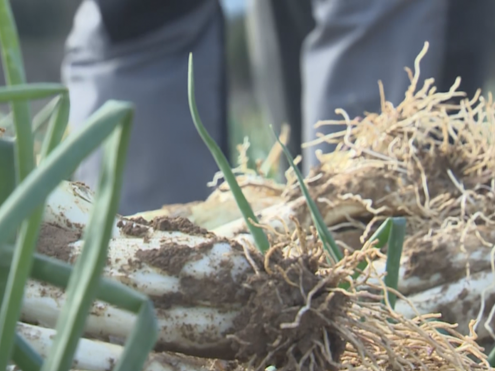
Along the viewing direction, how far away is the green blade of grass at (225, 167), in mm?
665 millimetres
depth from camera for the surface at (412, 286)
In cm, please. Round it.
82 centimetres
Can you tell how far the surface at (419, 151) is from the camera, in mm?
891 millimetres
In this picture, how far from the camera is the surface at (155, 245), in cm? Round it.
65 centimetres
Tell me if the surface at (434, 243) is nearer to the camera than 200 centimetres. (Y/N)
Y
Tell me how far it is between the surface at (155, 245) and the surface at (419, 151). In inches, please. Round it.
12 inches
